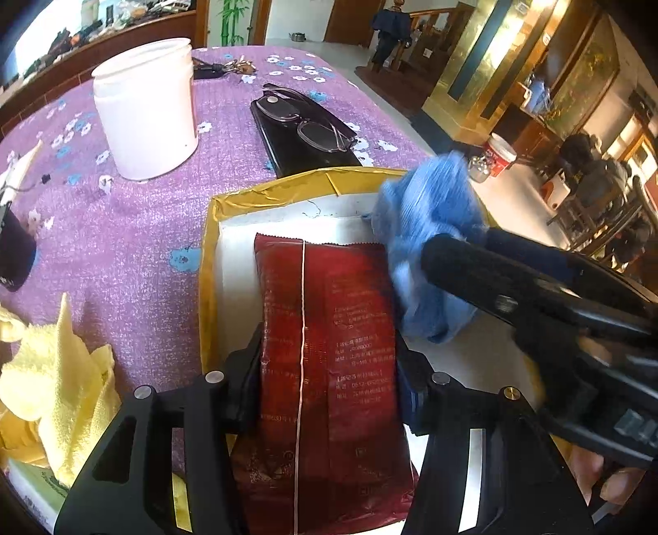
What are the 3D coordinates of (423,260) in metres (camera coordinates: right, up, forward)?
(0.038, 0.003, 0.093)

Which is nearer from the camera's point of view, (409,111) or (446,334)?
(446,334)

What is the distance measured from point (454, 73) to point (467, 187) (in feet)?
6.839

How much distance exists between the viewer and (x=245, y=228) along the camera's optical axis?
15.5cm

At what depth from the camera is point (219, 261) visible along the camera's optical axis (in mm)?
139

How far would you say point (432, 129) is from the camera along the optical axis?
5.690 feet

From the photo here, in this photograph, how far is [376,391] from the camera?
85 millimetres

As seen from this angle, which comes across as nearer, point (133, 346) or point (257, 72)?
point (133, 346)

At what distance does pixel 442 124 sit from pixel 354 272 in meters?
2.106

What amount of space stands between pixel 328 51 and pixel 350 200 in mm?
4155

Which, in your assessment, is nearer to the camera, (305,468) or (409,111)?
(305,468)

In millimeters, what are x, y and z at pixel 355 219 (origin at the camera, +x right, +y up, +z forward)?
(21, 35, 179)

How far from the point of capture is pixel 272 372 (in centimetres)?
8.6

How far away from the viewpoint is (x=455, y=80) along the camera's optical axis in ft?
4.385

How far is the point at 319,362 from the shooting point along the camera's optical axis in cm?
9.2

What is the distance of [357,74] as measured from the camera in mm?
2328

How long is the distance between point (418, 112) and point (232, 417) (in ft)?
7.812

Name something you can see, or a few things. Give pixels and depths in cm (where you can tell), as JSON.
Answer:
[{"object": "purple flowered cloth", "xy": [136, 231], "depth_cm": 14.3}, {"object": "red packet", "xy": [325, 354], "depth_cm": 9.5}, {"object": "white tub", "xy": [146, 109], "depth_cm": 11.7}, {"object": "black case", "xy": [288, 140], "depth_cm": 21.3}, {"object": "crumpled yellow cloth", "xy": [62, 383]}]
